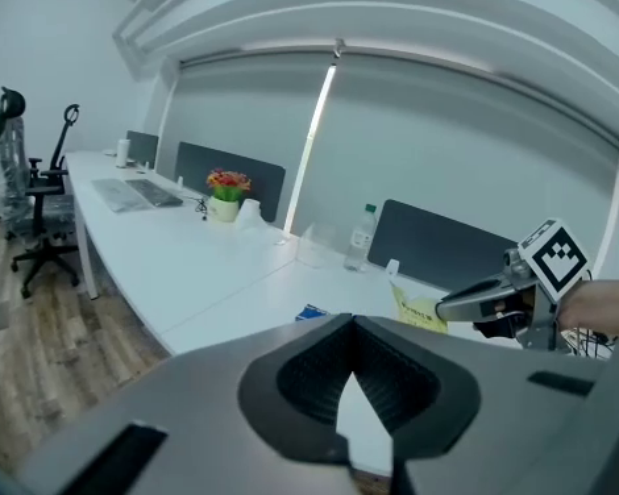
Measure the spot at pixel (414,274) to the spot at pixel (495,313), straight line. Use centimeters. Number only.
46.7

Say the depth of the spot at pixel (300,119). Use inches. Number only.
38.8

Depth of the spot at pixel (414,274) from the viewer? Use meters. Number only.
0.619

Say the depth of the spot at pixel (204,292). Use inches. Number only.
14.9

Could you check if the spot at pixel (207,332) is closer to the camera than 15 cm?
No

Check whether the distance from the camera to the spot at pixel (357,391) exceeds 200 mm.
Yes

